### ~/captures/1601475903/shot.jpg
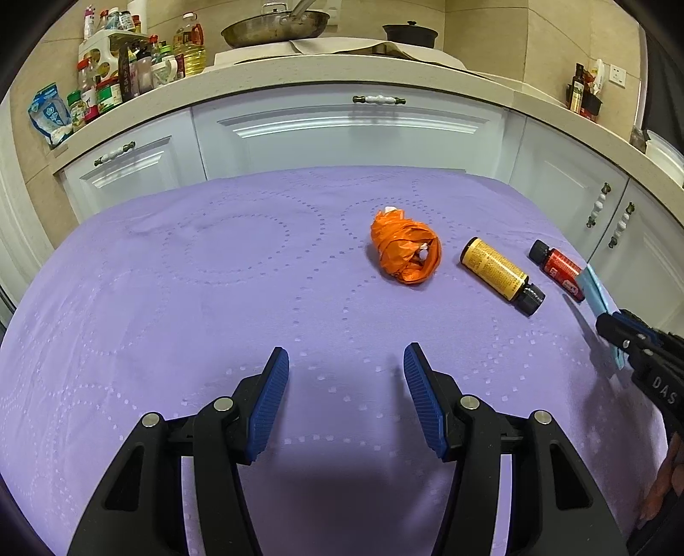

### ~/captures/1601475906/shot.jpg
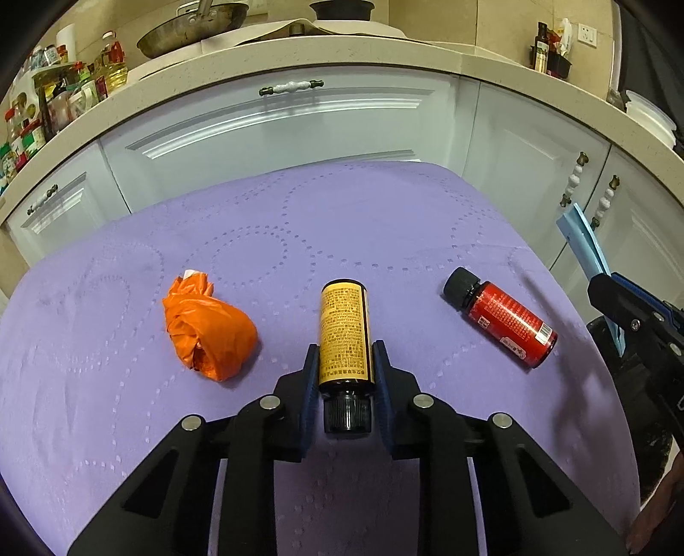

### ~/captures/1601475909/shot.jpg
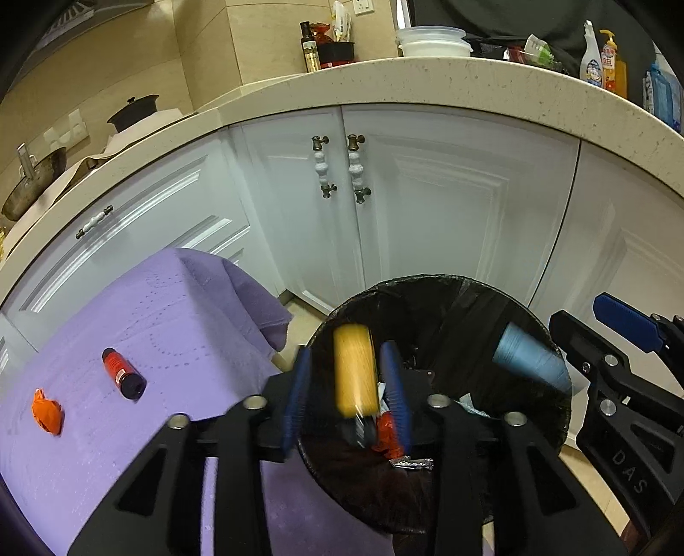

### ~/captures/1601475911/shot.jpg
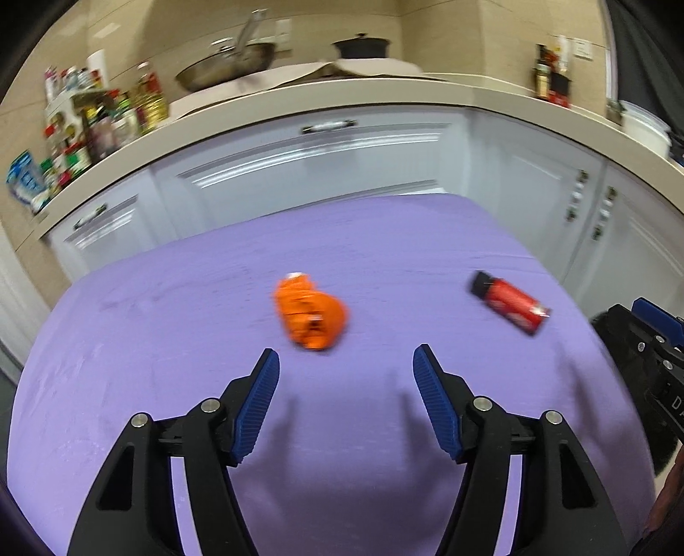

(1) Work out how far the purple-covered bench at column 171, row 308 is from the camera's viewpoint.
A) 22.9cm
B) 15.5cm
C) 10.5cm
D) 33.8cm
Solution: A) 22.9cm
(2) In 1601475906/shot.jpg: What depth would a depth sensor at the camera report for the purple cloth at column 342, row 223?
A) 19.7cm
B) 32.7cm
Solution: A) 19.7cm
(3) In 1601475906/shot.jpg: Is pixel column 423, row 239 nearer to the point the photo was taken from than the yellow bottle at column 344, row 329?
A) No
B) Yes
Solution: A) No
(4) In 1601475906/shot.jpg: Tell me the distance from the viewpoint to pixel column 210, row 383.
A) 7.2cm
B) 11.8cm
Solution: B) 11.8cm
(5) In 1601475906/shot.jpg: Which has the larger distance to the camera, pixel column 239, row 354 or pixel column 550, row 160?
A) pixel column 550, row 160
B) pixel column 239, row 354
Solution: A) pixel column 550, row 160
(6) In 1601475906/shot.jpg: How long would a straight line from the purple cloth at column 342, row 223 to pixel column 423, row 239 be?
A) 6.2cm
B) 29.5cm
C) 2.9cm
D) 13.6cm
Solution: A) 6.2cm
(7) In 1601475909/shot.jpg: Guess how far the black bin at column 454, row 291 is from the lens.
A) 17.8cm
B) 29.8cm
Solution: B) 29.8cm
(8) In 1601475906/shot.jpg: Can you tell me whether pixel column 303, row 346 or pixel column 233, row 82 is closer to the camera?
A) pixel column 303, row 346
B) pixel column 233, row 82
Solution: A) pixel column 303, row 346
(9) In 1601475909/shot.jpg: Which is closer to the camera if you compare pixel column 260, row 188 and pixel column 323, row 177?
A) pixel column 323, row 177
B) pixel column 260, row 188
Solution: A) pixel column 323, row 177
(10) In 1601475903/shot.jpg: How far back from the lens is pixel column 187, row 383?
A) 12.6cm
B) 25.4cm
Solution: A) 12.6cm
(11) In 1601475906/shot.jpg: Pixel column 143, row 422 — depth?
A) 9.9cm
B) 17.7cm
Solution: A) 9.9cm
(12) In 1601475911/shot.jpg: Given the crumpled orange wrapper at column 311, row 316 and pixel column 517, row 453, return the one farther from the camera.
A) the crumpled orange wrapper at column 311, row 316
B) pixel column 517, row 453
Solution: A) the crumpled orange wrapper at column 311, row 316
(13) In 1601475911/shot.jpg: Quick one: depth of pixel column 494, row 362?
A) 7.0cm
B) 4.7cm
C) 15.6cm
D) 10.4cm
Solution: C) 15.6cm
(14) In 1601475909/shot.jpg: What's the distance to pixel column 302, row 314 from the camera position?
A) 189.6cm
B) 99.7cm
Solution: B) 99.7cm
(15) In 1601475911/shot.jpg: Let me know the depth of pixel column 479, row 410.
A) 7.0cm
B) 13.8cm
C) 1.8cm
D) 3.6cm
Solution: A) 7.0cm
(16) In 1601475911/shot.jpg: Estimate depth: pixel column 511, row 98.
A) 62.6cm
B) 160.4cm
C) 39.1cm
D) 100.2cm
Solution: C) 39.1cm
